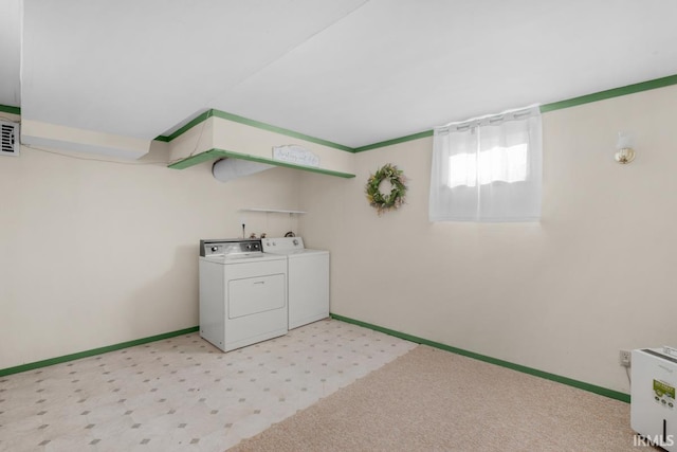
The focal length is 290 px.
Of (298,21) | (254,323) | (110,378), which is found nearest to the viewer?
(298,21)

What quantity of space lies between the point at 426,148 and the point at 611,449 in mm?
2798

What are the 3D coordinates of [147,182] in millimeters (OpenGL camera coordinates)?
(-2196, 499, -3393)

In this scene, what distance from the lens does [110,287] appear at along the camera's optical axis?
3174 millimetres

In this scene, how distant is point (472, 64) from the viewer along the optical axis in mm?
1924

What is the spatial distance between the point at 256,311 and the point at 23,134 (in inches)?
101

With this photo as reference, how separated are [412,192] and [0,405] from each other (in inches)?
158

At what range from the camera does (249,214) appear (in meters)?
4.26

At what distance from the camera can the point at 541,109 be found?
259 centimetres

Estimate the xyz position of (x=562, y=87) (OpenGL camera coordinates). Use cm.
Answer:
(171, 106, -225)

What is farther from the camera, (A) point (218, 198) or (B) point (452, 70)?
(A) point (218, 198)

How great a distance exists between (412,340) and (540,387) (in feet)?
4.29

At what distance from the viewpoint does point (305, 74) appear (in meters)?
2.06

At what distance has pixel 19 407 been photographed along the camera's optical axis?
2176mm

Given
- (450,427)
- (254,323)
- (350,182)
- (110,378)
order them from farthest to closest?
(350,182) > (254,323) > (110,378) > (450,427)

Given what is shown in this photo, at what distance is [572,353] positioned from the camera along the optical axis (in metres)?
2.45

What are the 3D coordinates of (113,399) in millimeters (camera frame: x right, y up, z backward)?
(-1734, -1338, -2275)

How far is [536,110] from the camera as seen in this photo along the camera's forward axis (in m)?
2.56

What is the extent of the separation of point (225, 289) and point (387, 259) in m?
1.92

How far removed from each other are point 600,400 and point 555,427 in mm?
609

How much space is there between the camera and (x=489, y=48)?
1.74m

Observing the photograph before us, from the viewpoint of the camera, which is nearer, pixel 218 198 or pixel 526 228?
pixel 526 228

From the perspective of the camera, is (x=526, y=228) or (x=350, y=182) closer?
(x=526, y=228)
